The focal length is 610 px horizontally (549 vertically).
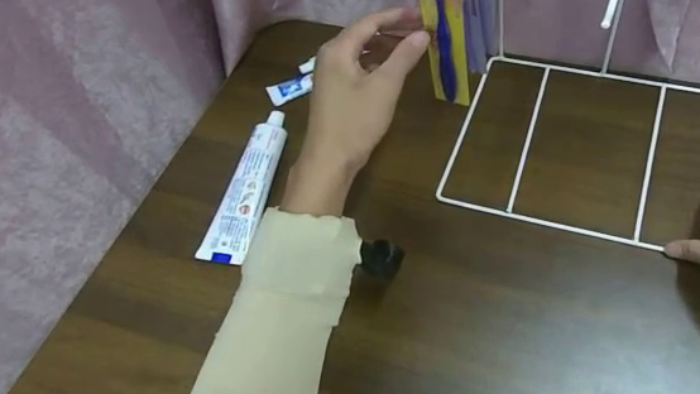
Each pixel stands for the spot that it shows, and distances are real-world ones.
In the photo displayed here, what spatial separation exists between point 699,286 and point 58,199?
1.833 ft

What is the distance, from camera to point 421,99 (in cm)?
66.6

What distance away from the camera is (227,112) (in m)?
0.71

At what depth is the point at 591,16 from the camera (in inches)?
22.21

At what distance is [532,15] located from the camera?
59.9cm

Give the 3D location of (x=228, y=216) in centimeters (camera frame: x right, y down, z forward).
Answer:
(-11.4, 1.9, 61.7)

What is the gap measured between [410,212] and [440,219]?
0.03 m

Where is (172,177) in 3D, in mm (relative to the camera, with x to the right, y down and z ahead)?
(-186, -25, 683)

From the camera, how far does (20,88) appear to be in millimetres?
496

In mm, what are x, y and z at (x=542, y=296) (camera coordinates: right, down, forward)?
(169, 97, 534)

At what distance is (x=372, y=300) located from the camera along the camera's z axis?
22.27 inches

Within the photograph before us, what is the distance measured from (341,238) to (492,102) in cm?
29.7

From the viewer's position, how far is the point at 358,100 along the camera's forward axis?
43.4cm

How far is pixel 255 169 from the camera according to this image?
2.067 feet

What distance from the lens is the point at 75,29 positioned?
1.763 feet

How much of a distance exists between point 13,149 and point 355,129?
10.57 inches
